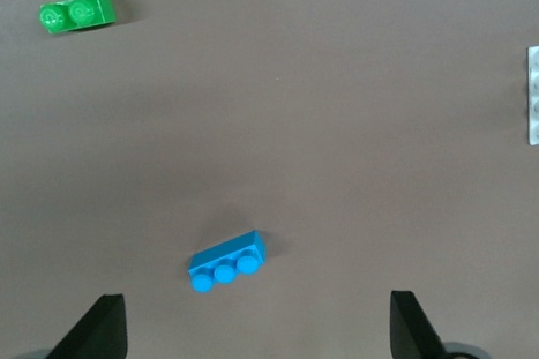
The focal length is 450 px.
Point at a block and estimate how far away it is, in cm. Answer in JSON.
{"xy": [240, 254], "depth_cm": 56.3}
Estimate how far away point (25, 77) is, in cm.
52.9
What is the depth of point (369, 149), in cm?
57.4
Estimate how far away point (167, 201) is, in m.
0.582
